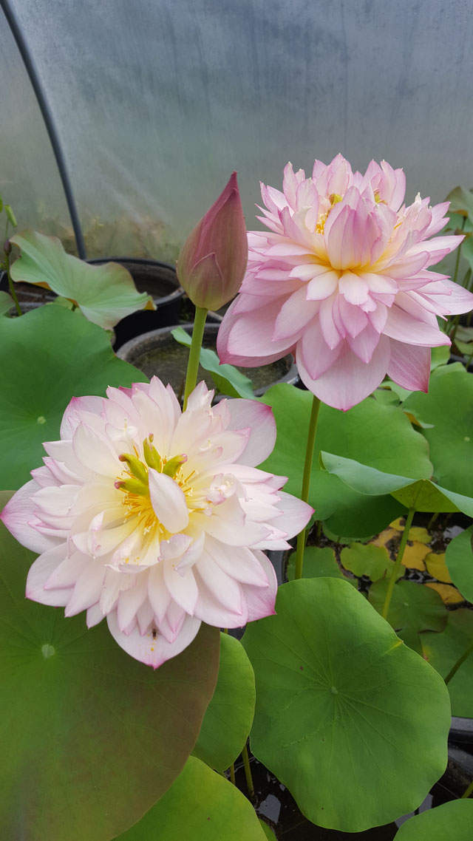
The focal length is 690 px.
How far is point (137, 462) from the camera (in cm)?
46.5
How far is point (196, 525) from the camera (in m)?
0.46
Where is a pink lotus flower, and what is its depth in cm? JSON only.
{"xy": [216, 251], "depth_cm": 50.7}
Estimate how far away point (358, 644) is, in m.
0.64
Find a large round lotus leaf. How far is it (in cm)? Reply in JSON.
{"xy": [344, 706], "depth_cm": 63.1}
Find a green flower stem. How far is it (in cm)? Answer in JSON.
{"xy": [307, 482], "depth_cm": 66.5}
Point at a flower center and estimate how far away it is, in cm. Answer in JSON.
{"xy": [140, 482], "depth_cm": 47.1}
